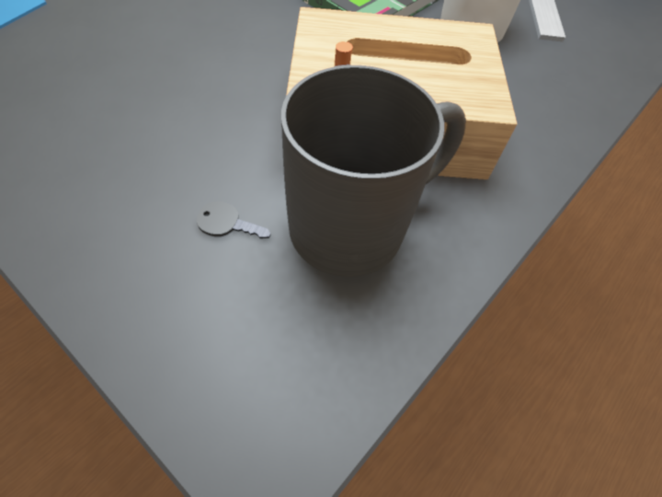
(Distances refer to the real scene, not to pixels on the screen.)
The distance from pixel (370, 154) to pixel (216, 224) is 0.097 metres.
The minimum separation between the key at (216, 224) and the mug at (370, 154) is 0.011 metres.
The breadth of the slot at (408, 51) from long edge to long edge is 0.019 metres.
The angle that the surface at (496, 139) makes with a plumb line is 0°.
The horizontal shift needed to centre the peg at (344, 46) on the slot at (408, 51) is 0.057 metres.
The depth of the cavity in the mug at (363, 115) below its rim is 0.080 metres.
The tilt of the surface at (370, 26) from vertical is 90°.
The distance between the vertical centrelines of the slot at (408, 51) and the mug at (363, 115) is 0.110 metres.
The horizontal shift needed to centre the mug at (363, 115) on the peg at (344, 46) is 0.067 metres.
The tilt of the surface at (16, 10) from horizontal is 1°.
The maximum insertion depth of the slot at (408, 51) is 0.012 metres.
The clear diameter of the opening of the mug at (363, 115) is 0.067 metres.
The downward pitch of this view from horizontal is 57°.
